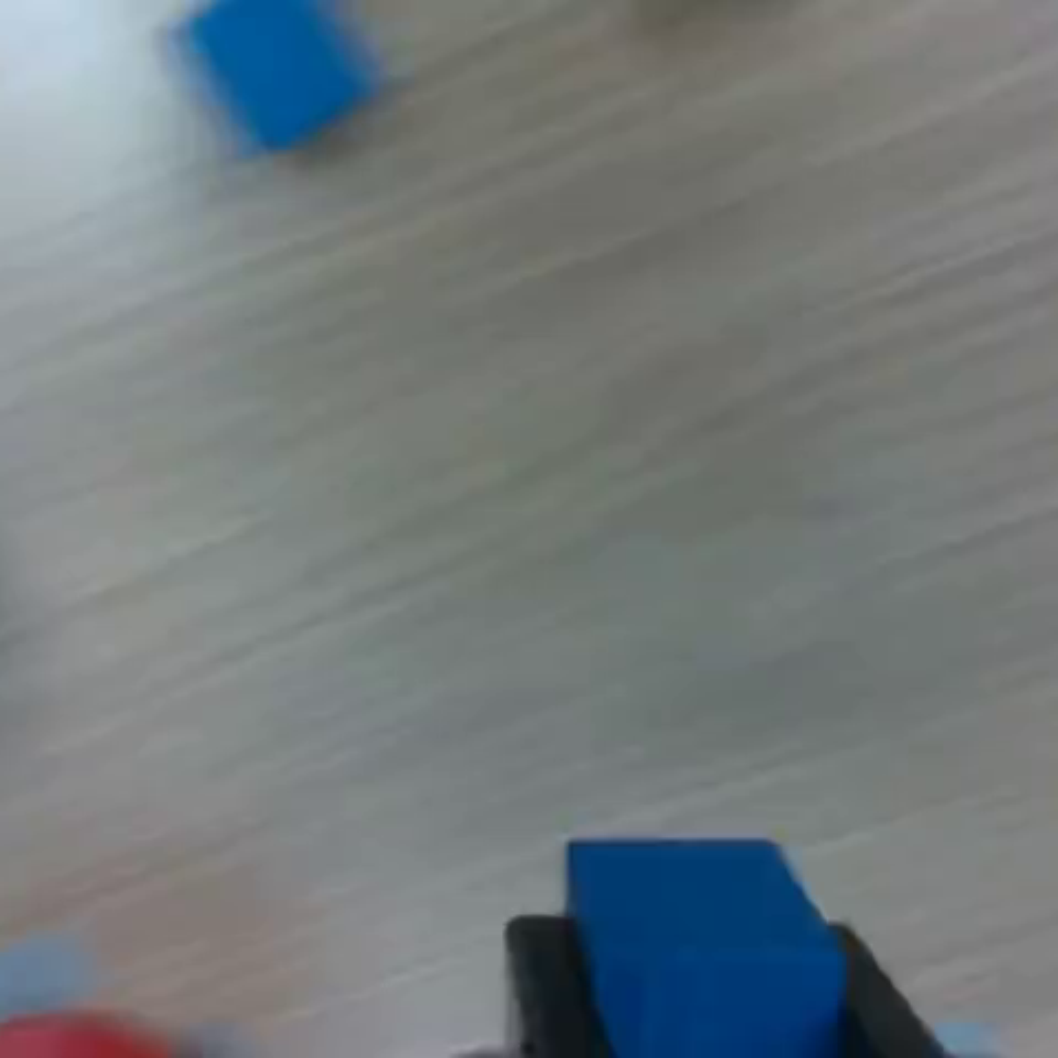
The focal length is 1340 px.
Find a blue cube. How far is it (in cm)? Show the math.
Pixel: (715, 959)
Opposite edges: (583, 948), (838, 948)
Span in the image = 838 - 583 = 255 px
Actual span ≈ 2.6 cm
Distance = focal length * actual span / span in the image = 1340 * 2.6 / 255 = 13.7 cm
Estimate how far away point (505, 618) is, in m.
0.290
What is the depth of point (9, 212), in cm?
26.8
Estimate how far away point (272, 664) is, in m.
0.296
